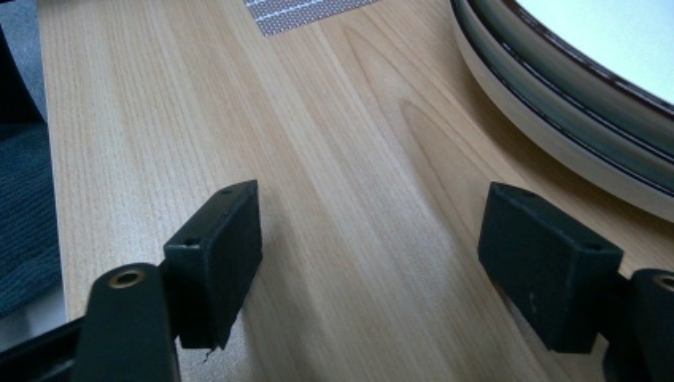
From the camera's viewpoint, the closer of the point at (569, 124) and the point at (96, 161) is the point at (569, 124).
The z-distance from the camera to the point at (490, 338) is 9.3 centimeters.
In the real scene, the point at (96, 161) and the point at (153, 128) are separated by 2.2 centimeters, point to point.
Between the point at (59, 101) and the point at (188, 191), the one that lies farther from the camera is the point at (59, 101).
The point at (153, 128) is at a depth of 12.9 centimeters.
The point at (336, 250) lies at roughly 10.6 centimeters from the camera.
